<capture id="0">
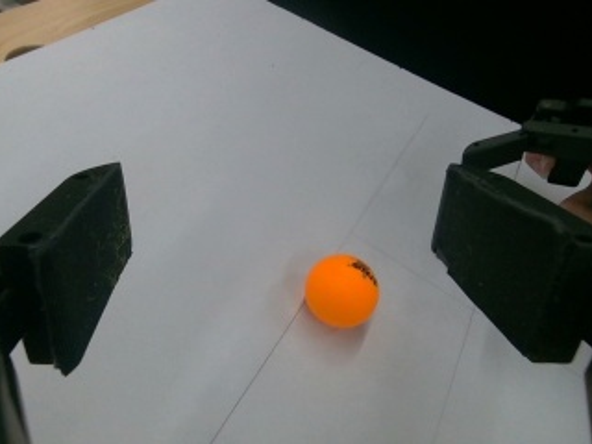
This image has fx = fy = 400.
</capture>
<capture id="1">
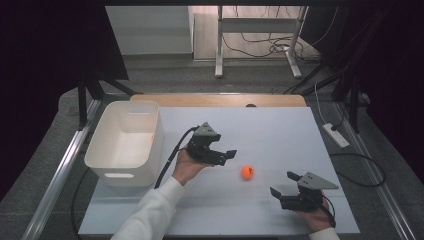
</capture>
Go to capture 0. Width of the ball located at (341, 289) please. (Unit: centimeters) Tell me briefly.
3.9 centimeters or so.

